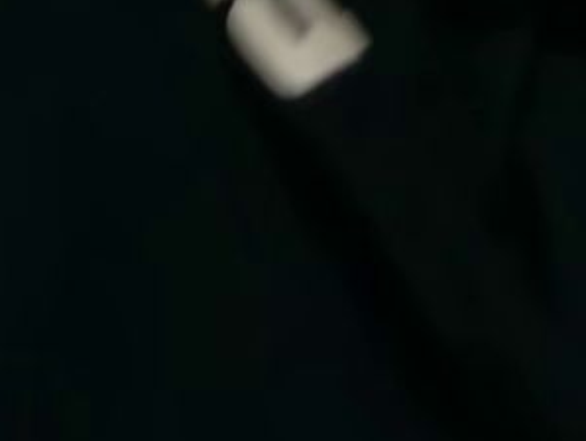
Input: distance camera pixel (221, 390)
Answer in cm.
Output: 36.5
Input: does pixel (282, 62) sit further than 80cm away from the lens
(Y/N)
Output: N
Input: Can you tell how far pixel (130, 152) is from the camera in cm?
Output: 38.0
Input: how far away is pixel (352, 162) from the camera in this shot
Answer in cm.
Output: 35.5
Input: pixel (461, 249) further than 20cm from cam
(Y/N)
Output: Y
